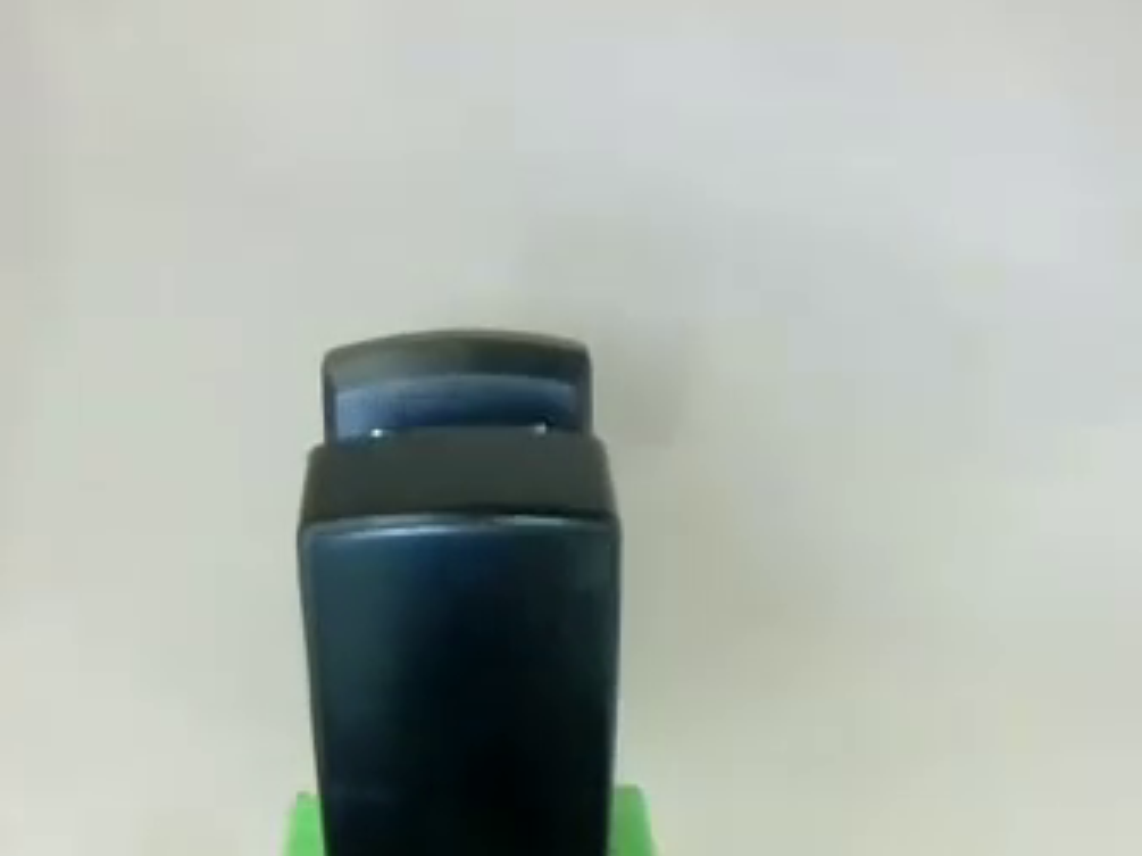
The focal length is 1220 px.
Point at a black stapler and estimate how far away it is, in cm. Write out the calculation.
Pixel: (458, 605)
Edge pixels: (318, 791), (611, 791)
Size in the image = 611 − 318 = 293 px
True size ≈ 2.6 cm
Depth = focal length × true size / size in the image = 1220 × 2.6 / 293 = 10.8 cm
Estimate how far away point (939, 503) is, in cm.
26.4
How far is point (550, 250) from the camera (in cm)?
26.8
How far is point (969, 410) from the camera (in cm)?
25.7
